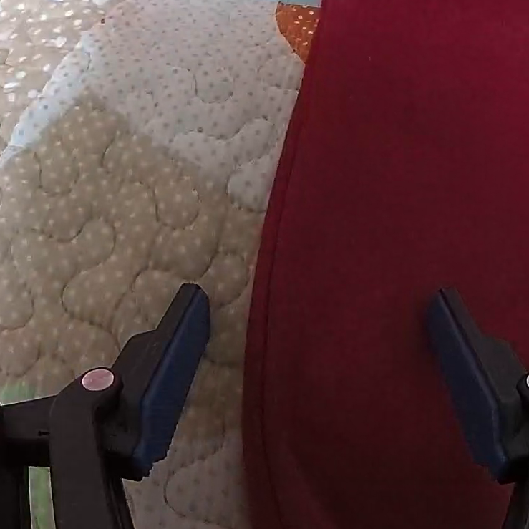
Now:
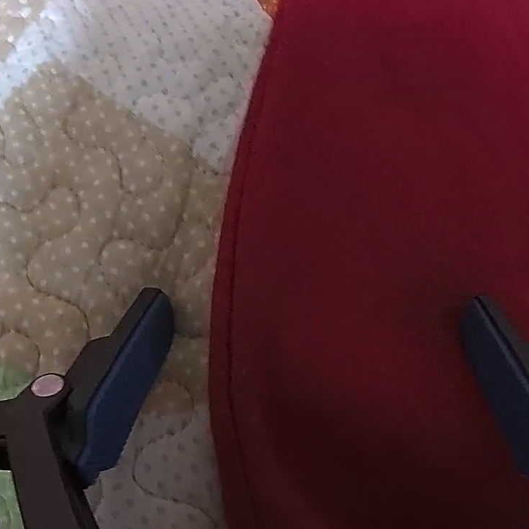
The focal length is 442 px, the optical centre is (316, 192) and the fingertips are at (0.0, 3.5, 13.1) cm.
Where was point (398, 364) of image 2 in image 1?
[415, 395]
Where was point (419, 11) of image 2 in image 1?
[441, 57]
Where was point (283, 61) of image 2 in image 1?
[315, 106]
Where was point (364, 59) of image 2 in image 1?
[390, 106]
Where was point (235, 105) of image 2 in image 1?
[269, 146]
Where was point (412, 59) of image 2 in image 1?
[434, 105]
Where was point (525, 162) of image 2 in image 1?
out of view
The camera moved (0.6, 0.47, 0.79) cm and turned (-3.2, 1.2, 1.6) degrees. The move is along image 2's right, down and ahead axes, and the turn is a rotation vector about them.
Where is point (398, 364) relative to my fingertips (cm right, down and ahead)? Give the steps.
Same point in image 1: (415, 395)
Lens distortion: too large to triangulate
Depth ≈ 10.1 cm
Right of the camera ≈ 2.0 cm
Down from the camera ≈ 4.2 cm
From the fingertips = (right, down, depth) − fingertips = (2.0, 4.2, 10.1) − (0.0, 3.5, 13.1) = (2.0, 0.7, -3.0) cm
Would the fingertips close on that exact spot? maybe
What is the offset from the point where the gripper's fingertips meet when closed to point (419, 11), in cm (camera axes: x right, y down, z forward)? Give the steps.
Same point in image 1: (441, 57)
Lens distortion: too large to triangulate
Depth ≈ 16.1 cm
Right of the camera ≈ 4.1 cm
Down from the camera ≈ -7.2 cm
From the fingertips = (right, down, depth) − fingertips = (4.1, -7.2, 16.1) − (0.0, 3.5, 13.1) = (4.1, -10.7, 3.0) cm
Would the fingertips close on that exact spot? no
